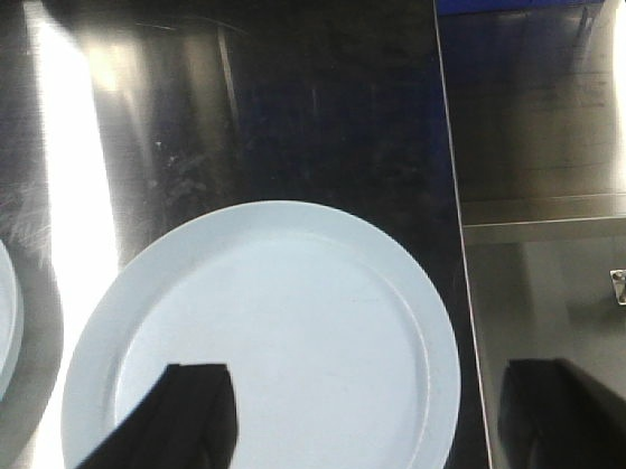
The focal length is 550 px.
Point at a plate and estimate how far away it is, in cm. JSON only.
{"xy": [327, 321], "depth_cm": 28.5}
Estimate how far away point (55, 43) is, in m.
0.42
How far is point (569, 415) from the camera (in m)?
0.09
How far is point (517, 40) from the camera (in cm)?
100.0
